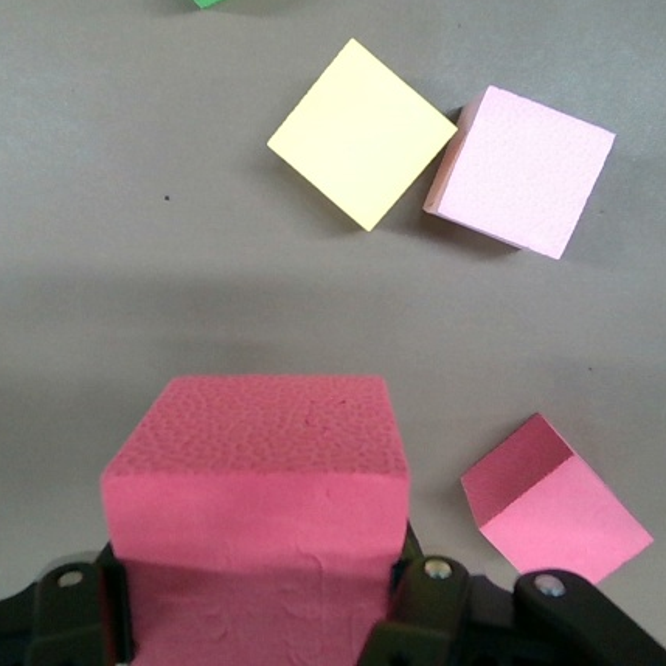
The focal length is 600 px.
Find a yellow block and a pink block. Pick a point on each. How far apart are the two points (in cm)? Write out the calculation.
Yellow block: pixel (359, 134), depth: about 26.9 cm
Pink block: pixel (522, 169), depth: about 26.4 cm
Offset in the image plane: about 7.3 cm
Depth offset = 26.9 - 26.4 = 0.5 cm
Distance = sqrt(offset in the image plane^2 + depth offset^2) = sqrt(7.3^2 + 0.5^2) = 7.3 cm
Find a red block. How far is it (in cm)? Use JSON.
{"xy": [260, 519], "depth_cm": 11.8}
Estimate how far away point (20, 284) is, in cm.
35.7
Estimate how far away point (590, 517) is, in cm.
28.3
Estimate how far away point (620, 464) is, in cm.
33.8
